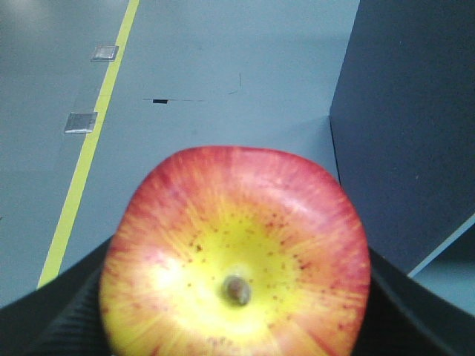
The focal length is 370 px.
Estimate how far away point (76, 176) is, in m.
1.40
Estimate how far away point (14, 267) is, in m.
1.20
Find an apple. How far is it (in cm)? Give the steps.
Position in the image: (238, 256)
Endpoints: (108, 251), (367, 251)
Size in pixels = 367 - 108 = 259 px
Physical size ~ 6.8 cm
Depth = focal length * physical size / size in pixels = 370 * 6.8 / 259 = 9.7 cm
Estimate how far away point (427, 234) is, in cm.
69.8
